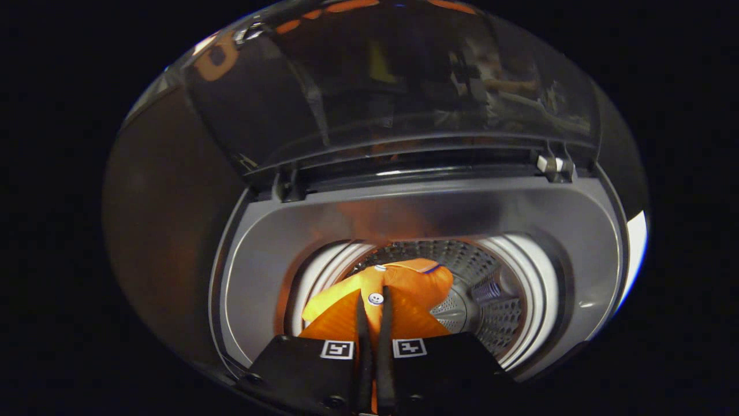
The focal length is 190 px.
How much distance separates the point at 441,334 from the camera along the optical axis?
7.1 cm

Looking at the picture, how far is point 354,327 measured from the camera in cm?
8.1

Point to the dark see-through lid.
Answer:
[392,86]

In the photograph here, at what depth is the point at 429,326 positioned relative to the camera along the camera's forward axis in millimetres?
79

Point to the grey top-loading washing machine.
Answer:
(415, 214)

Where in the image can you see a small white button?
[376, 299]

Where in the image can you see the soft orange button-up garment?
[404,289]
